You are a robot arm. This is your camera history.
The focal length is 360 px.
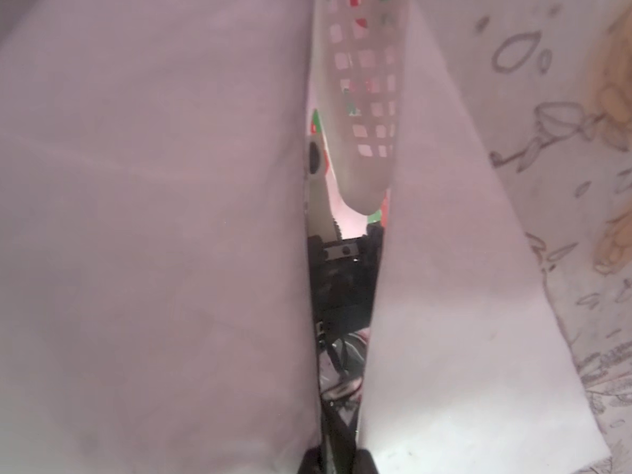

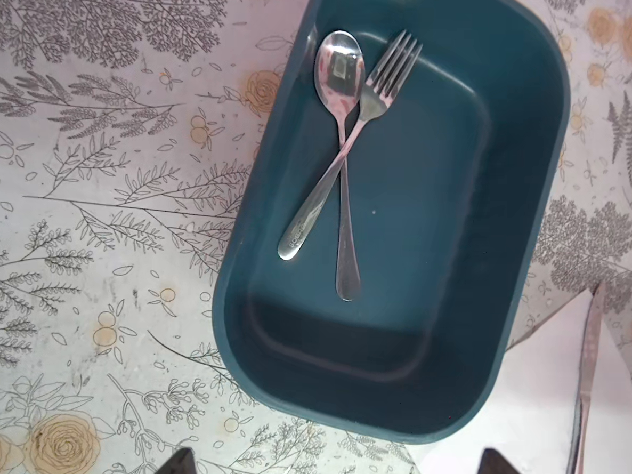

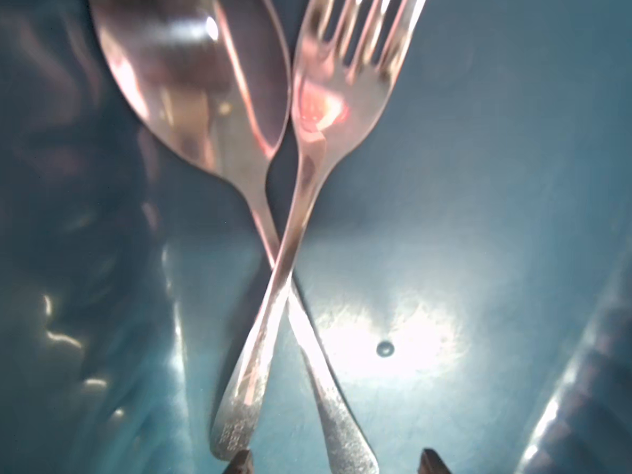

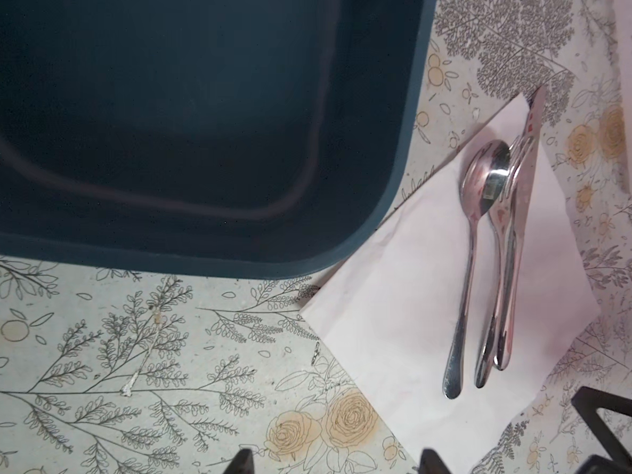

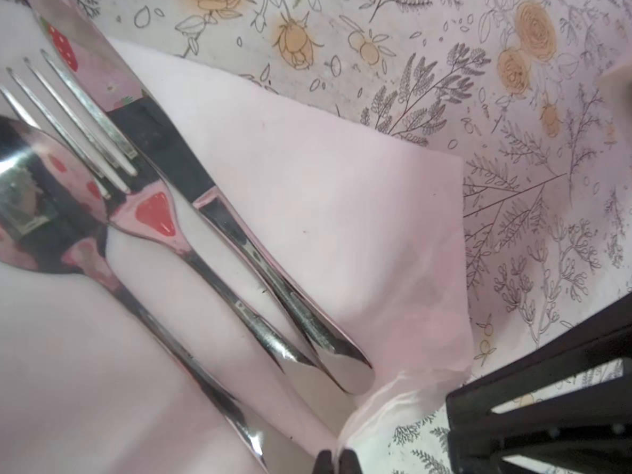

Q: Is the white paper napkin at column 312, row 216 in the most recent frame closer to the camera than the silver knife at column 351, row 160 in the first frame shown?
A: No.
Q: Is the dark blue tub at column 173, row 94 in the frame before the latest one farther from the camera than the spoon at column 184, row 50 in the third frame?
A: Yes.
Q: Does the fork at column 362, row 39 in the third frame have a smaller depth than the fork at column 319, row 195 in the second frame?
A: Yes.
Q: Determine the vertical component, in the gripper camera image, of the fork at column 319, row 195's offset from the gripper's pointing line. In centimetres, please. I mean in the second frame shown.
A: 1.7 centimeters up.
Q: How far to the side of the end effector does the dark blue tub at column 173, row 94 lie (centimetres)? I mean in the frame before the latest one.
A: 6.9 centimeters to the left.
